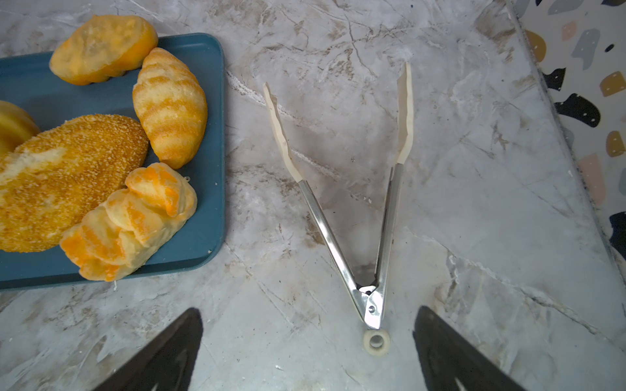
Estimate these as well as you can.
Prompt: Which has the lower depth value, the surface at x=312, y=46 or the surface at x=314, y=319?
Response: the surface at x=314, y=319

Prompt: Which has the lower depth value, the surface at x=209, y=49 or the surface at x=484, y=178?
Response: the surface at x=484, y=178

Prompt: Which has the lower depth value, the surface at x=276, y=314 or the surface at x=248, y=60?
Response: the surface at x=276, y=314

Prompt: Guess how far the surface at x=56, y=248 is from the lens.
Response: 23.3cm

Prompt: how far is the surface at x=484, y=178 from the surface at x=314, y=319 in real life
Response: 22.2cm

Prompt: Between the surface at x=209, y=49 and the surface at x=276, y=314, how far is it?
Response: 31.0cm

